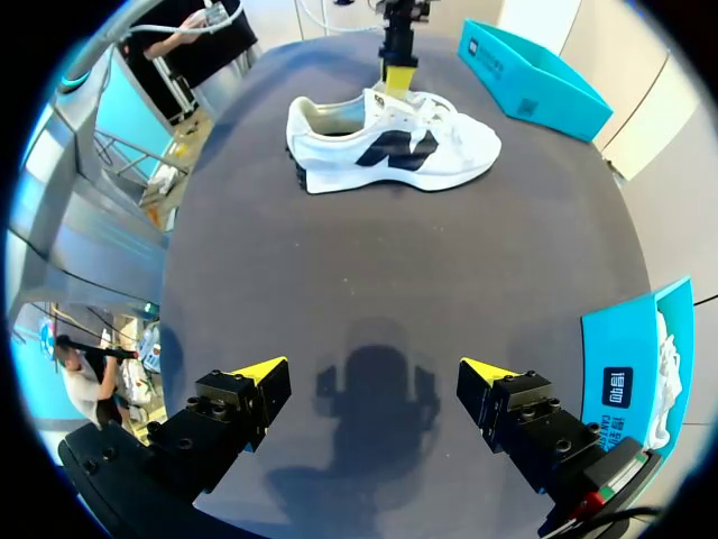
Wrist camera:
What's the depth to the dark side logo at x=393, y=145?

23.0 cm

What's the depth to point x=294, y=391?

23.4 cm

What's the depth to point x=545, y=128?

34.8 cm

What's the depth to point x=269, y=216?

29.2 cm

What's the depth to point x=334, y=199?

29.6 cm

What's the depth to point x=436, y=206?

29.1 cm

